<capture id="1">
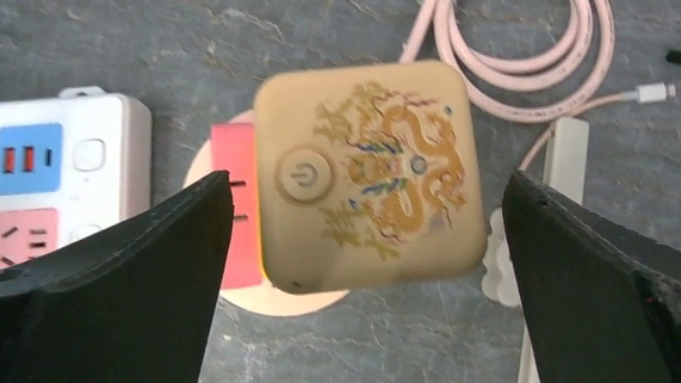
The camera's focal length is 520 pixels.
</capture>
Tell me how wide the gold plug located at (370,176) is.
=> Around 5.5cm
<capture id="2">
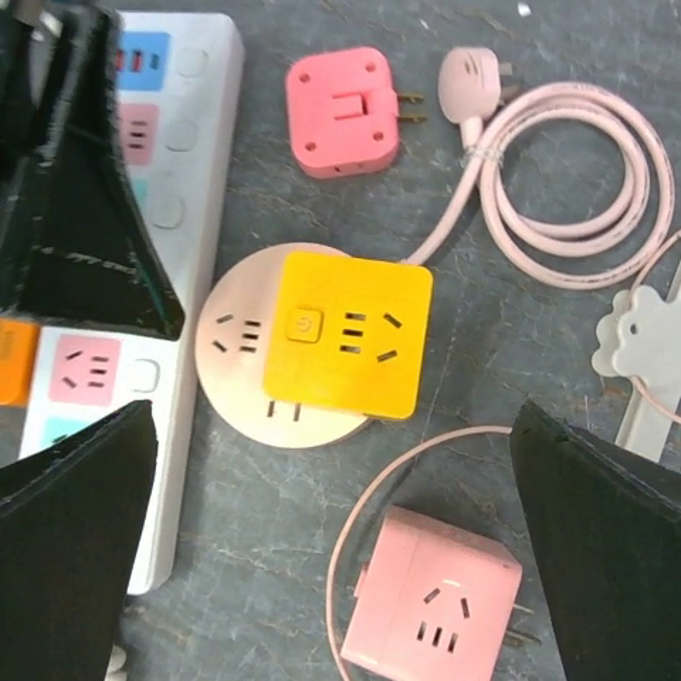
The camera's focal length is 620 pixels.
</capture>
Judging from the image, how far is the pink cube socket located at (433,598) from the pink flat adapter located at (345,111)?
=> Around 24.1cm
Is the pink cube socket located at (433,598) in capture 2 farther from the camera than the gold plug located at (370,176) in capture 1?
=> Yes
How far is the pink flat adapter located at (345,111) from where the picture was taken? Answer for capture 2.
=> Around 32.5cm
